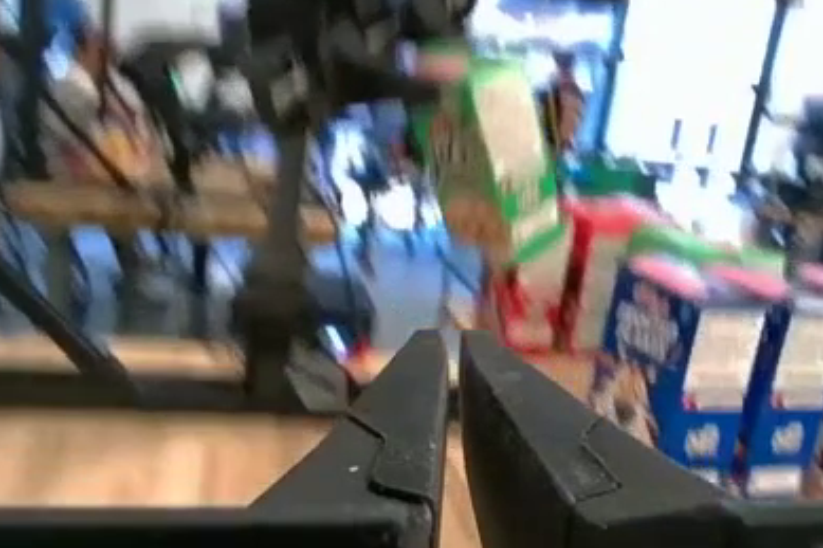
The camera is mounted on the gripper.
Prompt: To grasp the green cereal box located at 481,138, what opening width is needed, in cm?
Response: 7.0

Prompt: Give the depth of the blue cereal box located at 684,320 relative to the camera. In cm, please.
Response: 33.3

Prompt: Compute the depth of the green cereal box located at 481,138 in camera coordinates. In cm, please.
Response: 38.1

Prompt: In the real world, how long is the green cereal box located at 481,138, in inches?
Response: 4.7

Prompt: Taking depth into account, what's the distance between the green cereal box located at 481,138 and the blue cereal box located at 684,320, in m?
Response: 0.142

